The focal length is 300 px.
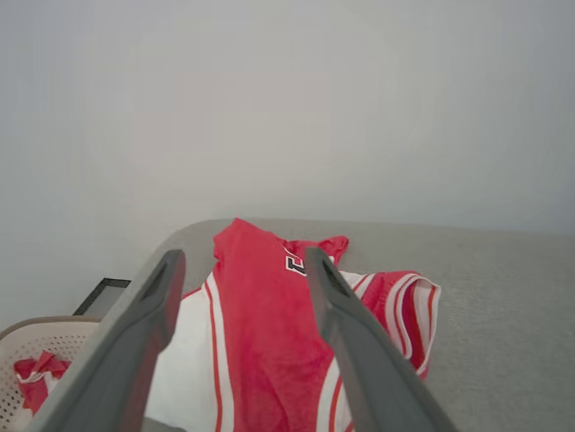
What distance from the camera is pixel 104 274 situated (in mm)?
870

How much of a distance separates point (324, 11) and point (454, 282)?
40.0 centimetres

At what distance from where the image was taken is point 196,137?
581 mm

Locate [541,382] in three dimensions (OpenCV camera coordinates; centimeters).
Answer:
(19.9, 13.0, 25.5)

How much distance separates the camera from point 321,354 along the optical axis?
21.9 cm

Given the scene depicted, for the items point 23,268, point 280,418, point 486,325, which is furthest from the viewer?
point 23,268

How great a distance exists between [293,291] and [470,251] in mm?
254

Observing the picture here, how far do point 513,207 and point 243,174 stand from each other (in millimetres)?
503

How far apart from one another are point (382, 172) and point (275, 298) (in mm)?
398

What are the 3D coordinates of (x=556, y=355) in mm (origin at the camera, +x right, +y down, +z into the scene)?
(225, 117, 273)

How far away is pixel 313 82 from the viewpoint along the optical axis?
0.501m

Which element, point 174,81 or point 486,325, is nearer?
point 486,325

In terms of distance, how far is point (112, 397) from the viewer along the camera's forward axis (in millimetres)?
54

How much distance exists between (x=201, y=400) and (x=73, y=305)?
0.773 m

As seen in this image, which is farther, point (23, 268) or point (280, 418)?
point (23, 268)

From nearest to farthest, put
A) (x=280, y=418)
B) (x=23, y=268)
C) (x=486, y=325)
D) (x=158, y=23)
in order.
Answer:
(x=280, y=418)
(x=486, y=325)
(x=158, y=23)
(x=23, y=268)

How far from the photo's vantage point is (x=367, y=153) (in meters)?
0.562

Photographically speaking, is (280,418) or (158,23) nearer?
(280,418)

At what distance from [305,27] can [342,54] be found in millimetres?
69

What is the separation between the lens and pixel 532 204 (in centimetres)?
57.8

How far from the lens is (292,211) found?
65.3 centimetres

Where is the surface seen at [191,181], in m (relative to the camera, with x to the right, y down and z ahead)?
(-0.210, -0.075, 0.643)

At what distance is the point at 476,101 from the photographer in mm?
493
